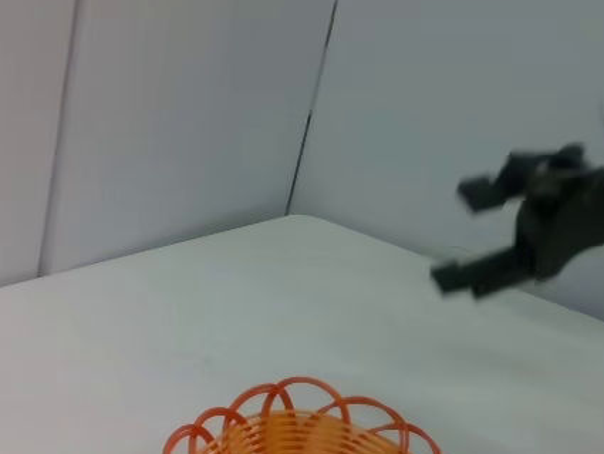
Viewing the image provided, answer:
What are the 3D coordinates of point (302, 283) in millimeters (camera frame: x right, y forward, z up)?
(0, 712, -47)

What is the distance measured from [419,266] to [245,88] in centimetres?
24.1

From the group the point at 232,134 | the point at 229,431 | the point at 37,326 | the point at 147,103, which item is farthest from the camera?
the point at 232,134

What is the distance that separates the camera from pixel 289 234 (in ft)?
2.777

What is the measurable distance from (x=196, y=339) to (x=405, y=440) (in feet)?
0.630

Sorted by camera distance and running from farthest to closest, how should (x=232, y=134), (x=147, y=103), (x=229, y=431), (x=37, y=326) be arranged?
(x=232, y=134) → (x=147, y=103) → (x=37, y=326) → (x=229, y=431)

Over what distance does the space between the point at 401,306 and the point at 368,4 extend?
0.325 metres

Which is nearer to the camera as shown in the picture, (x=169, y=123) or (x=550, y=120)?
(x=169, y=123)

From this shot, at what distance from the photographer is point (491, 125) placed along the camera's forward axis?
0.840m

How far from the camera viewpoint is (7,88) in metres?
0.517

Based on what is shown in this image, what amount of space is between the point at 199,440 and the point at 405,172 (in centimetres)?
52.3

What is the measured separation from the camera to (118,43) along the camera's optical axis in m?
0.595

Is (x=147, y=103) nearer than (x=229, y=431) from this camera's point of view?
No

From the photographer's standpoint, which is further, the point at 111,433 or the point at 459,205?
the point at 459,205

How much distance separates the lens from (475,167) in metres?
0.852

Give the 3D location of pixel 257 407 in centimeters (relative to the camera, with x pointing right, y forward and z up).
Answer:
(-2.5, 48.5, -10.2)

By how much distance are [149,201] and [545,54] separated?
1.278 ft

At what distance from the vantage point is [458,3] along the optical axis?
835mm

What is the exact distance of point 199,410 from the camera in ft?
1.537

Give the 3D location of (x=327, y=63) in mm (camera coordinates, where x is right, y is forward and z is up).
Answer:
(26, 899, 167)

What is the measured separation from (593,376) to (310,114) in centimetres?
40.4

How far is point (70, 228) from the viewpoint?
0.612 meters

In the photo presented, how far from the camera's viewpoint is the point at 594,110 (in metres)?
0.798
